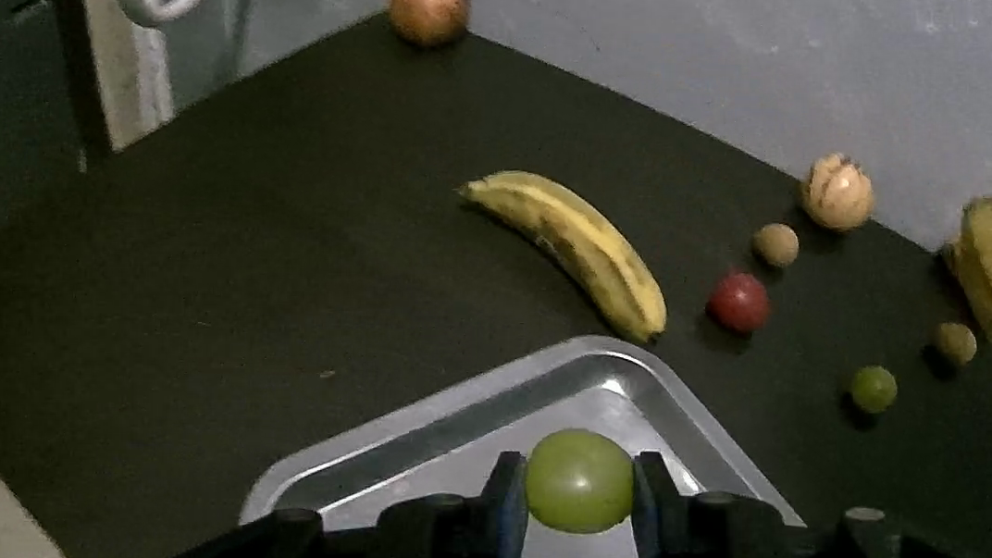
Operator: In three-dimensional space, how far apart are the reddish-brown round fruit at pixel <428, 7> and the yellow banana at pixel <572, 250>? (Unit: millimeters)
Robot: About 259 mm
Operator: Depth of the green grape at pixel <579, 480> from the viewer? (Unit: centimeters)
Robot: About 15.2 cm
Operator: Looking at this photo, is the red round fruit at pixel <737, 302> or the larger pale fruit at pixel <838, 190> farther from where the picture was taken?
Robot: The larger pale fruit
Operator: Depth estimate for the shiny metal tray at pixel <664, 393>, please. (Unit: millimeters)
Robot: About 315 mm
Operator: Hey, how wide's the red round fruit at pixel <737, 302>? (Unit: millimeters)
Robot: About 33 mm
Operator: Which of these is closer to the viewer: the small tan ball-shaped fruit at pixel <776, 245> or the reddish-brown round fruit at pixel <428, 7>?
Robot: The small tan ball-shaped fruit
